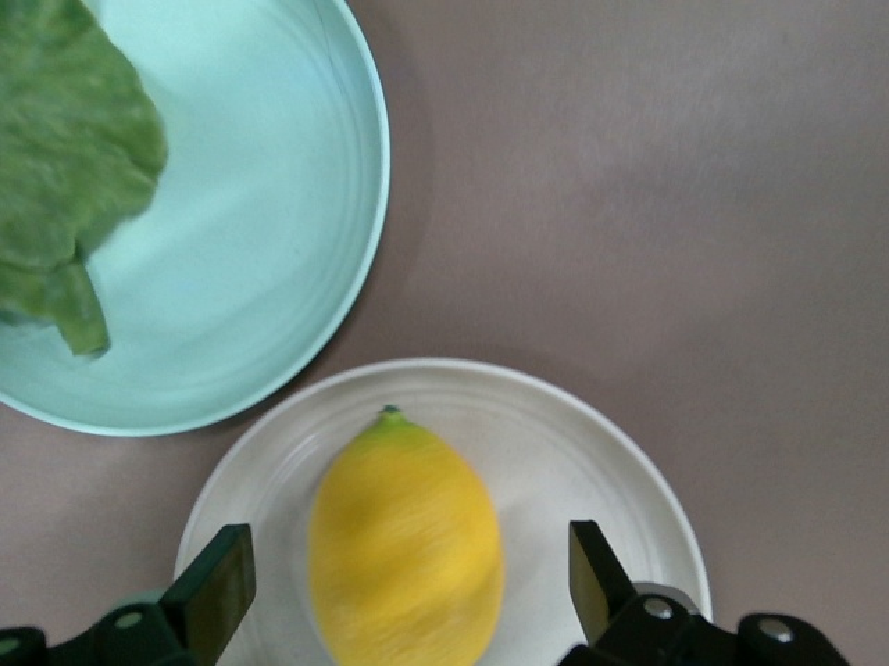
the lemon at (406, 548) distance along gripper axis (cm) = 0.7
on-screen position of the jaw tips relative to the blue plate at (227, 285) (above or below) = below
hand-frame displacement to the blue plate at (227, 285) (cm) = left by 7.6 / up by 7.3 / forward by 5.7
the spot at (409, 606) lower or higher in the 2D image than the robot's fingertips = lower
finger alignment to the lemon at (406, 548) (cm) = left by 0.2 / down by 1.0
